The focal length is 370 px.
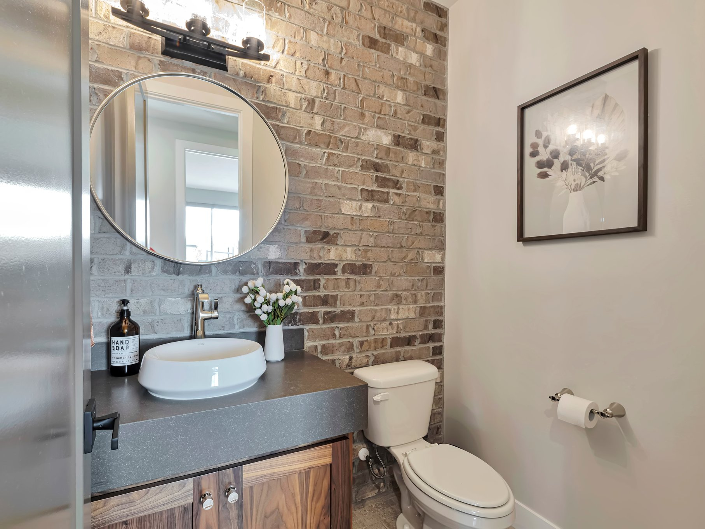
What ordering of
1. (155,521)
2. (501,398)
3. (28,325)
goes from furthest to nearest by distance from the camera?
(501,398) → (155,521) → (28,325)

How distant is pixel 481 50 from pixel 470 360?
5.42 feet

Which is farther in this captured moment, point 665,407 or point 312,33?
point 312,33

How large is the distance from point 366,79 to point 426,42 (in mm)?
499

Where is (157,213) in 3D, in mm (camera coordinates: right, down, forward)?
(-758, -196, 1413)

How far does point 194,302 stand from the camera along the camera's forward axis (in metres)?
1.48

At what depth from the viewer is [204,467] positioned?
3.29 ft

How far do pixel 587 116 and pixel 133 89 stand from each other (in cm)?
176

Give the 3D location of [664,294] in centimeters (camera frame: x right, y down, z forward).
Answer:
(106, 10, 129)

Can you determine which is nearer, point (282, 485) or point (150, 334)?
point (282, 485)

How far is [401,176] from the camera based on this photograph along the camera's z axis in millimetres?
2026

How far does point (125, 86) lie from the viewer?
4.39ft

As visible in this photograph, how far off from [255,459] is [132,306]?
0.74 m

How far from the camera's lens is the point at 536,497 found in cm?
168

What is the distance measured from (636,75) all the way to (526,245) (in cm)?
73

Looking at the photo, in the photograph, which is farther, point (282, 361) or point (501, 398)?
point (501, 398)

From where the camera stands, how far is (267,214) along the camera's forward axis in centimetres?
162

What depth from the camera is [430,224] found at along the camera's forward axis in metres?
2.14

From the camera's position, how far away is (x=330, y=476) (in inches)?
48.9

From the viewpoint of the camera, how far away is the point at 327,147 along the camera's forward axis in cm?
179

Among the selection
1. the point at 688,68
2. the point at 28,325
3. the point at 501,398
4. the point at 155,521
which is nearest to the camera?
the point at 28,325

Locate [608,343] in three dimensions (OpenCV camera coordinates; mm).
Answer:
(973, 302, 1438)

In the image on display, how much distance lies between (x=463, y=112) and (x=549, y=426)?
164 cm
